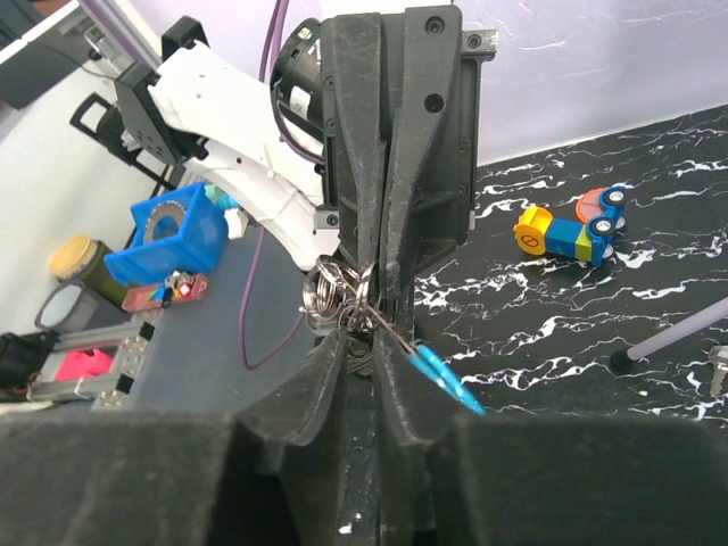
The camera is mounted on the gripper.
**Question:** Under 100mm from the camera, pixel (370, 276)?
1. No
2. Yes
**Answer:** 1

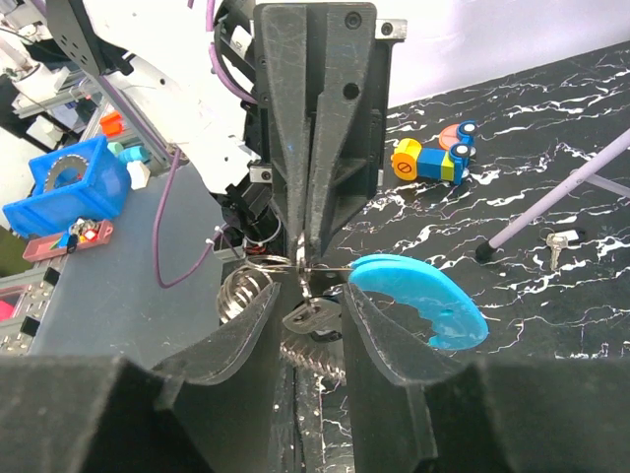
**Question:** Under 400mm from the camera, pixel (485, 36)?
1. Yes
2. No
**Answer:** 2

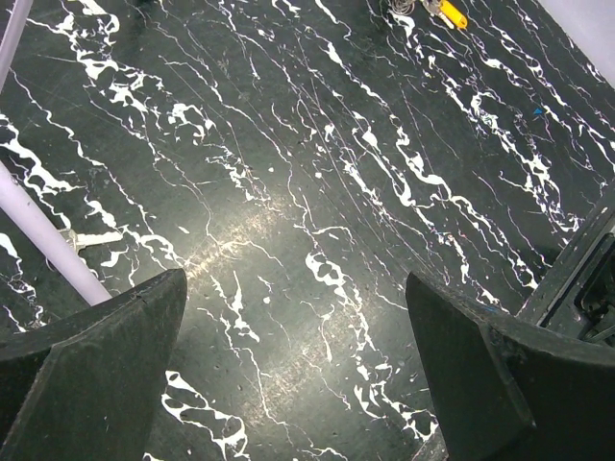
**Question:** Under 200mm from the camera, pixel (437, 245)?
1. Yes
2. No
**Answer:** 2

